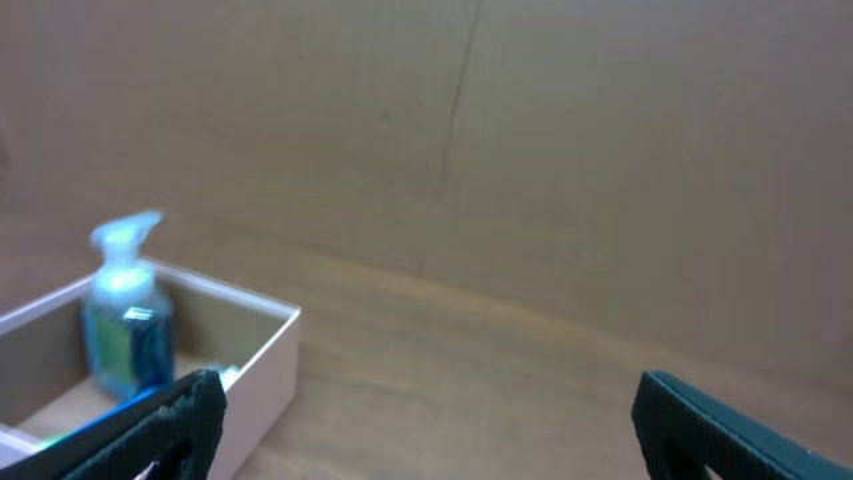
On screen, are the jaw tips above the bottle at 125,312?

no

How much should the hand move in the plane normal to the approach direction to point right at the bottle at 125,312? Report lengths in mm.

left: 249; down: 134

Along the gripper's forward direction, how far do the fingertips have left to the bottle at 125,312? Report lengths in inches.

8.9

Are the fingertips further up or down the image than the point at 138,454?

up

